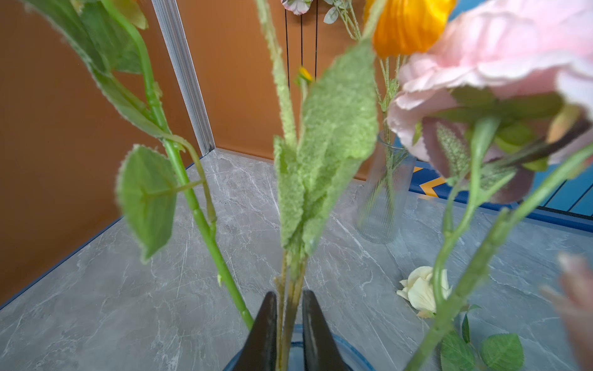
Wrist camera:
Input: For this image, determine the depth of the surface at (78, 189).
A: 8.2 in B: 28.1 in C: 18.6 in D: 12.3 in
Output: C
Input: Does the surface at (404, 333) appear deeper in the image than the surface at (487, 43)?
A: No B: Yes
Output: B
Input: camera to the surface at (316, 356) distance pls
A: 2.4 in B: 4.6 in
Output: A
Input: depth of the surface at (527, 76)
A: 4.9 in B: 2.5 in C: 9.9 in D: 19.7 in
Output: B
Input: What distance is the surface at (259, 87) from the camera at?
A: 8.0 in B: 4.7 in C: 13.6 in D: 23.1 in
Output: D
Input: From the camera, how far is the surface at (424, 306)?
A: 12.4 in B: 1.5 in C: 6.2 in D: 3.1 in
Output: A
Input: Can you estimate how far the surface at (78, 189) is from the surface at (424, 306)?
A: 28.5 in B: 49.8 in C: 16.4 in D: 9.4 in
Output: A
